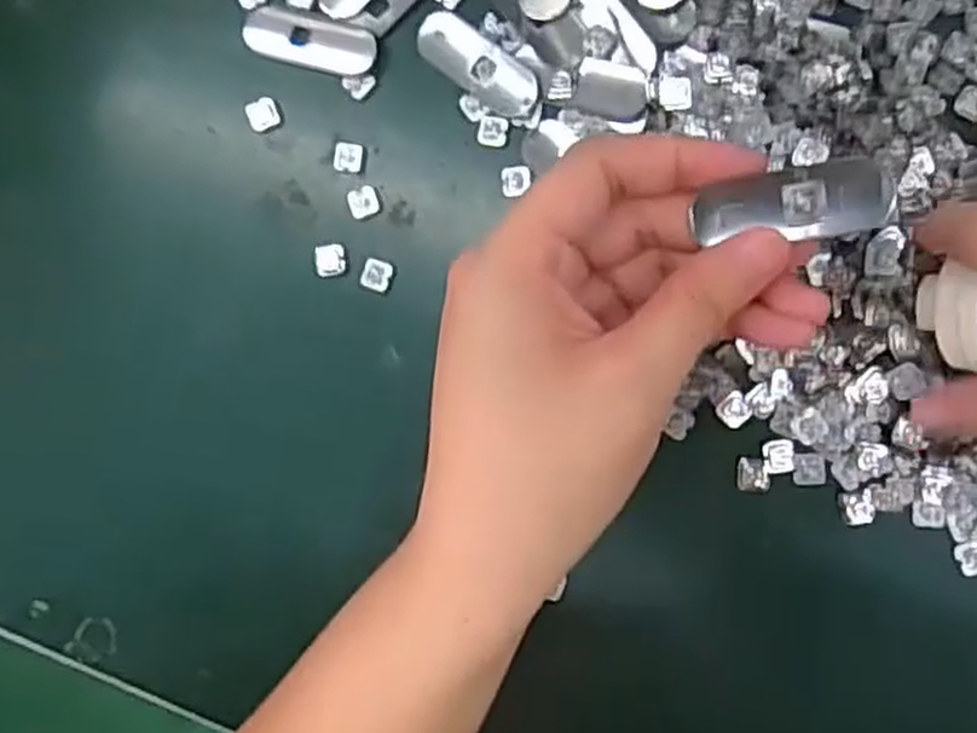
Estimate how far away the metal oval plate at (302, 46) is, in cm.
32.2
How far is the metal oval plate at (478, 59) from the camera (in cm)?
31.2
